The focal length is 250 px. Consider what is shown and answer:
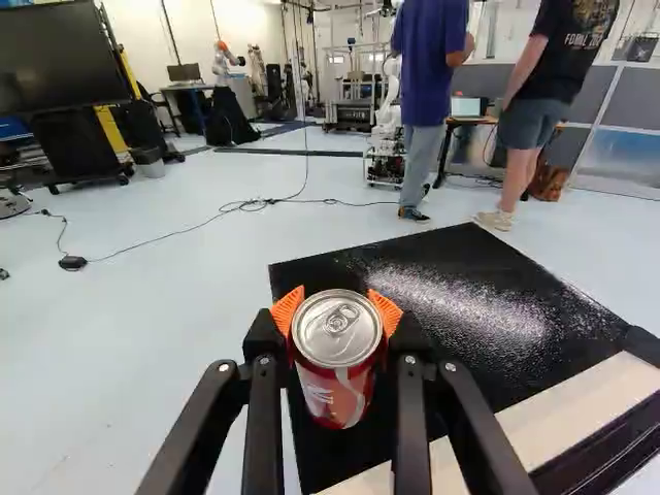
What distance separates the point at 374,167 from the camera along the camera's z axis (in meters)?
3.01

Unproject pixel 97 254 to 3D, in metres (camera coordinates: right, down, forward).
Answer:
(-1.960, -0.037, 1.945)

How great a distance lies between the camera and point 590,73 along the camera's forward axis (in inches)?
87.54

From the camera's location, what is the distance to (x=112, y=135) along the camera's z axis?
360.7cm

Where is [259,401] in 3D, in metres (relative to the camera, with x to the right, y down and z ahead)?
(-0.035, 0.061, 0.105)

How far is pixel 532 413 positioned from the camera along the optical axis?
253mm

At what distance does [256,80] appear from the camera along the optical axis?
6566 mm

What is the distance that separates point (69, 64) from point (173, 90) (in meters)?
3.52

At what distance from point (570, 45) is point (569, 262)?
53.30 inches

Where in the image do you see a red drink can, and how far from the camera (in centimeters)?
[338, 397], 17.3 centimeters

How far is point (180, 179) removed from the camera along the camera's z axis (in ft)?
11.04

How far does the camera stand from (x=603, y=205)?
8.071 ft

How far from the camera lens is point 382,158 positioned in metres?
2.92

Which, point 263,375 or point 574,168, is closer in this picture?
point 263,375

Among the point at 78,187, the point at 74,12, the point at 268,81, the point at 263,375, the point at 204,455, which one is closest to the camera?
the point at 204,455

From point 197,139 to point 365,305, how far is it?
678.5cm

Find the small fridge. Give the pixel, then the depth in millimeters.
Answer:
(464, 299), 386 millimeters

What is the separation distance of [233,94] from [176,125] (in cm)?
232.8

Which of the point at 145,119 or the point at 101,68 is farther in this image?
the point at 145,119
